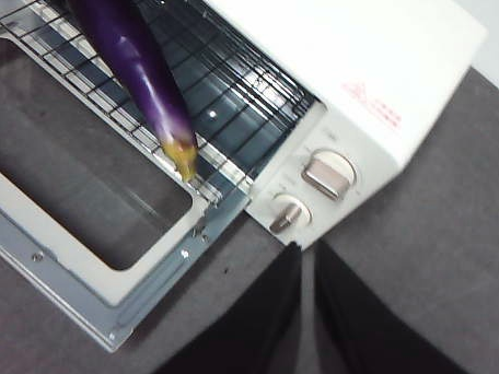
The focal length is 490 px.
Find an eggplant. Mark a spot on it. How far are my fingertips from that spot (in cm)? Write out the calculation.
Where the fingertips would meet: at (309, 255), depth ≈ 12.3 cm
Eggplant: at (113, 24), depth ≈ 37.7 cm
Ahead = object depth - fingertip depth = 37.7 - 12.3 = 25.4 cm
Right of the fingertips ≈ -14.7 cm
Down from the fingertips ≈ -11.6 cm
Straight-line distance = √(ahead² + right² + down²) = √(25.4² + (-14.7)² + (-11.6)²) = 31.6 cm
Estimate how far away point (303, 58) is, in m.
0.325
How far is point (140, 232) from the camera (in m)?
0.429
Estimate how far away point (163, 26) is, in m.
0.468
